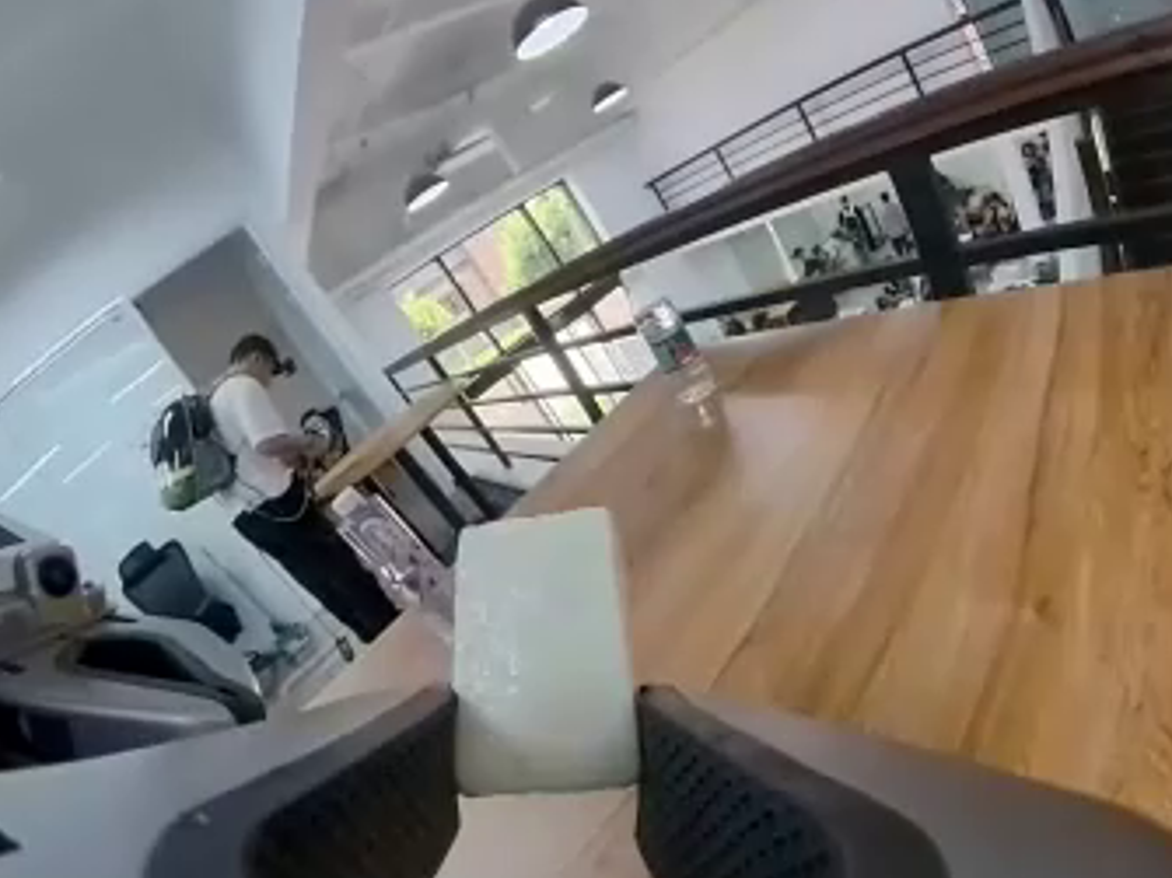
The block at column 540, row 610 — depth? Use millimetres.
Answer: 106 millimetres.
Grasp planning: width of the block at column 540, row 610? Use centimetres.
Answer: 3.6 centimetres wide.
